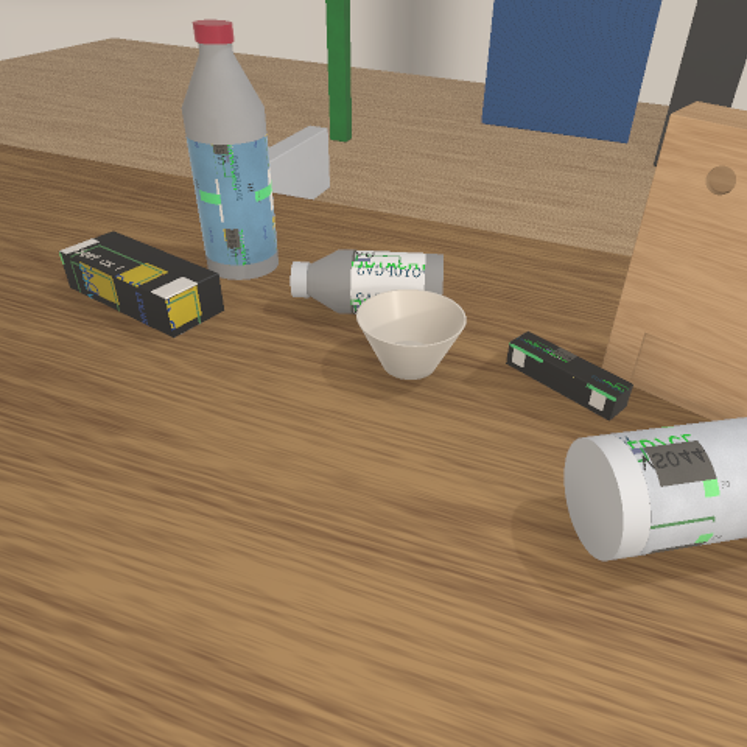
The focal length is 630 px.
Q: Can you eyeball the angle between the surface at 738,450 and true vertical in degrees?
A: 75
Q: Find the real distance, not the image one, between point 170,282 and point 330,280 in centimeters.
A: 12.7
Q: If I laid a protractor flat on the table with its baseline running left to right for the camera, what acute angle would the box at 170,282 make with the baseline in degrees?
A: 36
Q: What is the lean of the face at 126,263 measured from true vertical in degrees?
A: 90
